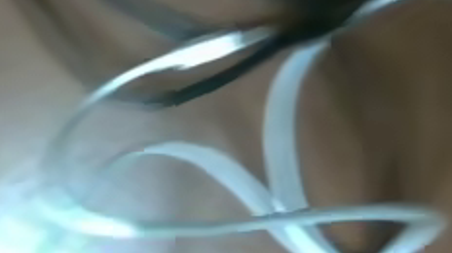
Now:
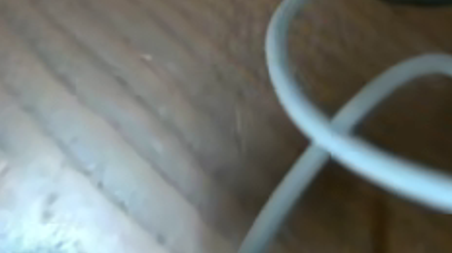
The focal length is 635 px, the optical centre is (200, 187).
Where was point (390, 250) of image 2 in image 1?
[180, 250]
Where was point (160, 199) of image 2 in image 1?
[35, 239]
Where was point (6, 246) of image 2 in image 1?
out of view
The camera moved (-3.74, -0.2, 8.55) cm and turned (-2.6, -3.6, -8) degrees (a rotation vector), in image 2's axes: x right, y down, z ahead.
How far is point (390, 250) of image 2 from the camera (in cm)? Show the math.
Same point in image 1: (180, 250)
Lens distortion: small
Corrected for the turn = (180, 250) rotated by (2.6, 3.6, 8) degrees = (213, 220)
Parallax in x = 213 − 390 = -177 px
Pixels from centre = 213 − 200 = 13 px
Depth = (focal length × move right − pixels from centre × move ahead) / parallax = (635 × (-3.74) − 13 × 8.55) / (-177) = (-2374.9 − 111.15) / (-177) = -2486.05 / (-177) = 14.0 cm
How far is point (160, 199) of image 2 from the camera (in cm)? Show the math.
Same point in image 1: (35, 239)
Lens distortion: small
Corrected for the turn = (35, 239) rotated by (2.6, 3.6, 8) degrees = (74, 189)
Parallax in x = 74 − 160 = -86 px
Pixels from centre = 74 − 200 = -126 px
Depth = (focal length × move right − pixels from centre × move ahead) / parallax = (635 × (-3.74) − (-126) × 8.55) / (-86) = (-2374.9 − (-1077.3)) / (-86) = -1297.6 / (-86) = 15.1 cm
